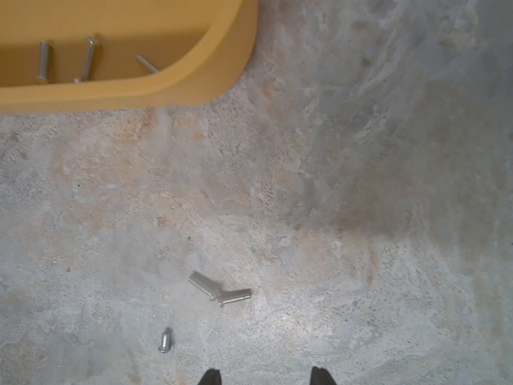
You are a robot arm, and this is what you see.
| forward TCP travel left to the screw at (236, 296) | 81 millimetres |
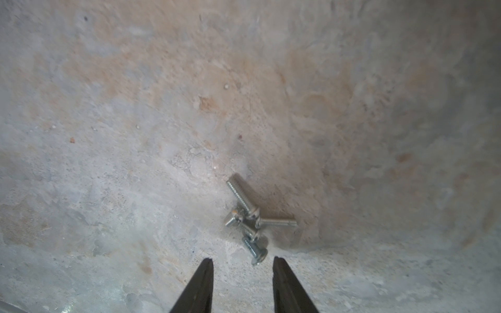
| forward TCP travel left to the screw at (251, 210) | 15 millimetres |
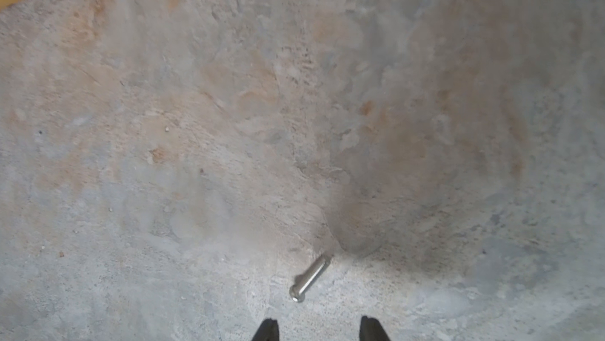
| forward TCP travel left to the screw at (304, 281) | 31 millimetres |
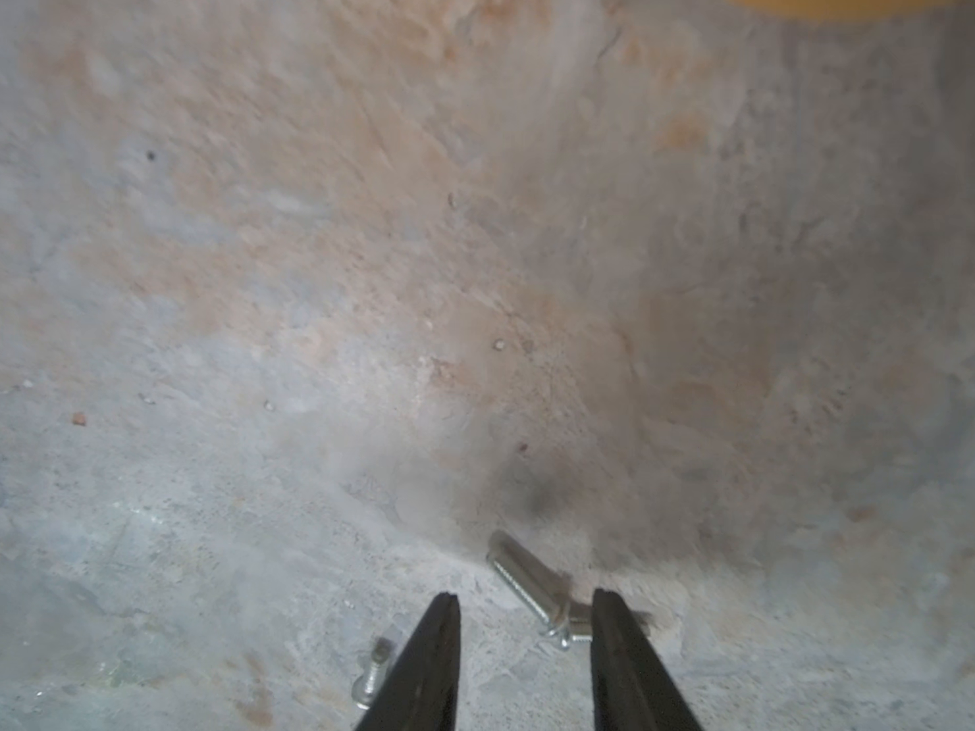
| forward TCP travel left to the small silver screw at (380, 655) | 13 millimetres |
